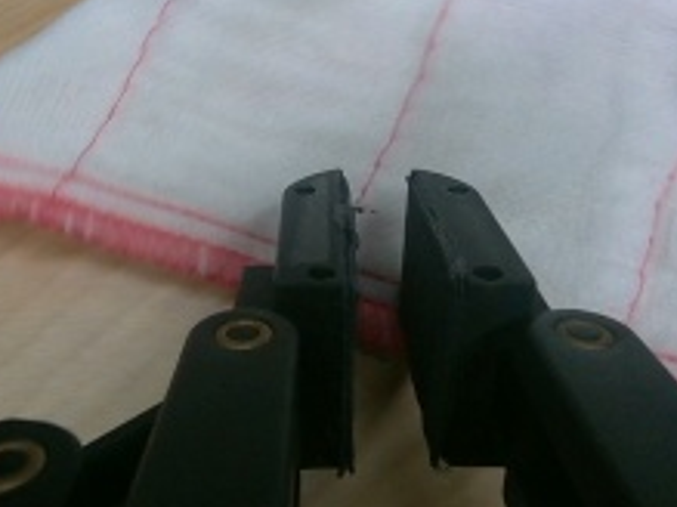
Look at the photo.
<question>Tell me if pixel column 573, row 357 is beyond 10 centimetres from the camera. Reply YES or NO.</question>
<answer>NO</answer>
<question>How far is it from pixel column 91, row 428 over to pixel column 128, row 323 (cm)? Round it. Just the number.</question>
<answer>2</answer>
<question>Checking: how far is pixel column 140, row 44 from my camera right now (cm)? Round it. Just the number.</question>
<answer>12</answer>
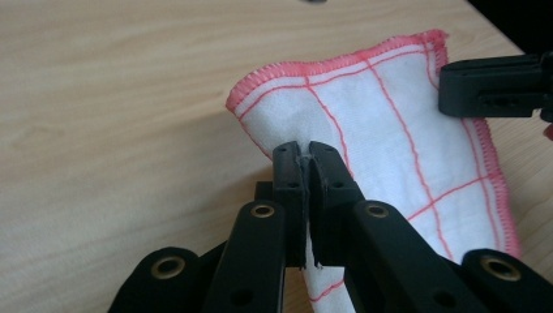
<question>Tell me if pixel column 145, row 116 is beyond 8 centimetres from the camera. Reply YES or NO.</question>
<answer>YES</answer>
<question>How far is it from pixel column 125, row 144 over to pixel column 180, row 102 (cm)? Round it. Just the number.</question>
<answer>4</answer>
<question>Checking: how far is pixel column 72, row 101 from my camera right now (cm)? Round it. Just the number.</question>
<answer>16</answer>
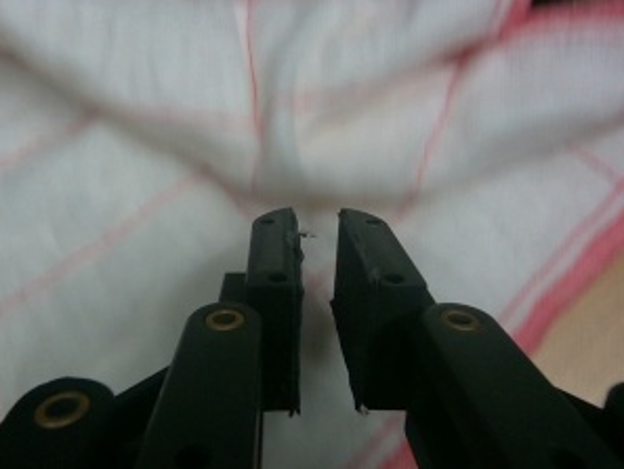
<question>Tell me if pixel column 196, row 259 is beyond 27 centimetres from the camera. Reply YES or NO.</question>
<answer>NO</answer>
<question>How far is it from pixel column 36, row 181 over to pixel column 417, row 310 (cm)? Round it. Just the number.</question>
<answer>12</answer>
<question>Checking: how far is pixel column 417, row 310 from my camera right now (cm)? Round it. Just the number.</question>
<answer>7</answer>
